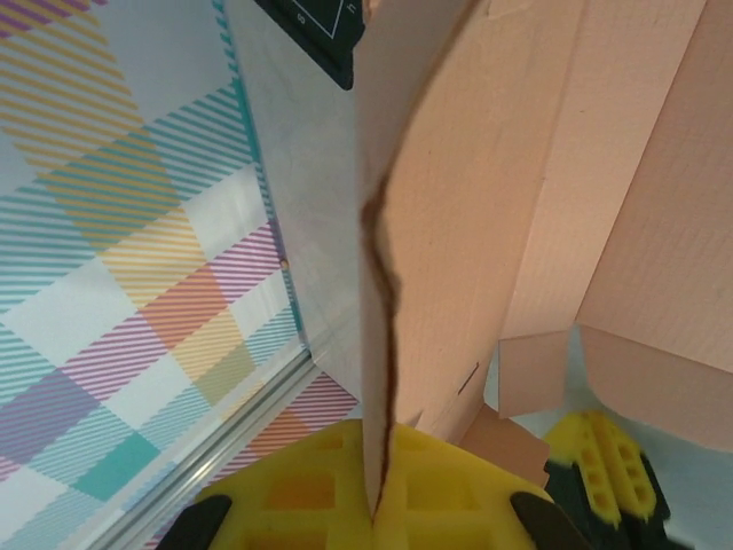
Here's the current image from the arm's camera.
(1) distance from camera to the spot at pixel 338,375?
1) 27 centimeters 2) 70 centimeters 3) 44 centimeters
Solution: 2)
(2) Give the depth of the spot at pixel 105,246 relative to the camera.
1) 40 centimeters 2) 25 centimeters 3) 97 centimeters 4) 62 centimeters
Solution: 1)
(3) How far from the camera would you say the spot at pixel 527,492 is?
1) 9 centimeters 2) 6 centimeters
Solution: 2)
